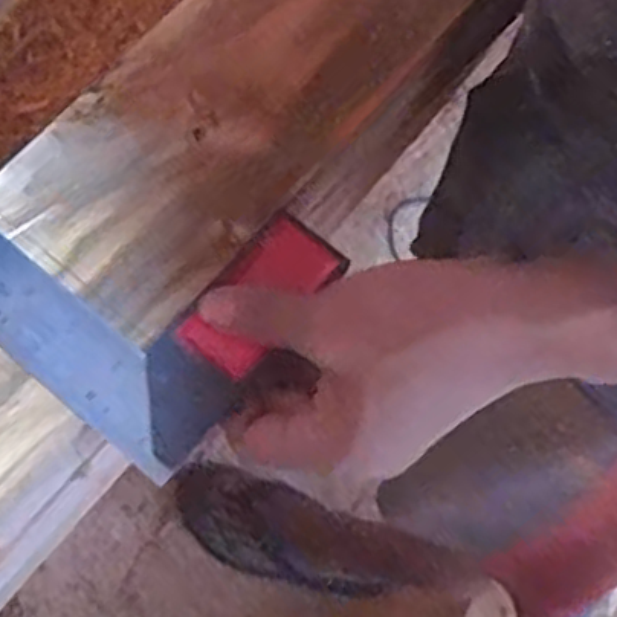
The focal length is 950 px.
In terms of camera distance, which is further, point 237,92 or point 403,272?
point 237,92

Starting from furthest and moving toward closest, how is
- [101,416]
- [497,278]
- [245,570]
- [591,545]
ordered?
[245,570]
[591,545]
[101,416]
[497,278]

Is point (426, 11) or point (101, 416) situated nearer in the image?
point (101, 416)

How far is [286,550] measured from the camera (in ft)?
4.107

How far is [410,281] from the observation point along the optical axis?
14.24 inches

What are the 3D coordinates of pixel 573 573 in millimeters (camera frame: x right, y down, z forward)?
(172, 173, 661)

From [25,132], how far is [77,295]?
16.0 cm

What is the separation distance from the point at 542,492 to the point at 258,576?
70.4 cm

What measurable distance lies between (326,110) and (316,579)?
889 mm

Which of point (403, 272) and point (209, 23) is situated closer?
point (403, 272)

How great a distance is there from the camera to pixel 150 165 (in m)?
0.433

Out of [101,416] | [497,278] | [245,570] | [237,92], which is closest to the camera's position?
[497,278]

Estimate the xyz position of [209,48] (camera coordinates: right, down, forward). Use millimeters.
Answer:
(-48, -127, 453)

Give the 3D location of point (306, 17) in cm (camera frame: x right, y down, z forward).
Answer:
(-0.1, -14.4, 46.6)

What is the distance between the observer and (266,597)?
1.207 meters

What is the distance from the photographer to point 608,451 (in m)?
0.522

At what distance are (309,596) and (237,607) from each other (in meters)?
0.090

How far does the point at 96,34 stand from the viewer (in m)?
0.544

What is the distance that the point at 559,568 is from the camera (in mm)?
673

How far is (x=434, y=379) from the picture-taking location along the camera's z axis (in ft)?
1.158

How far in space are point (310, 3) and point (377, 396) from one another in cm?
21.8

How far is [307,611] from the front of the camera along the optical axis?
1196 mm

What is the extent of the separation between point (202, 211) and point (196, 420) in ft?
0.318
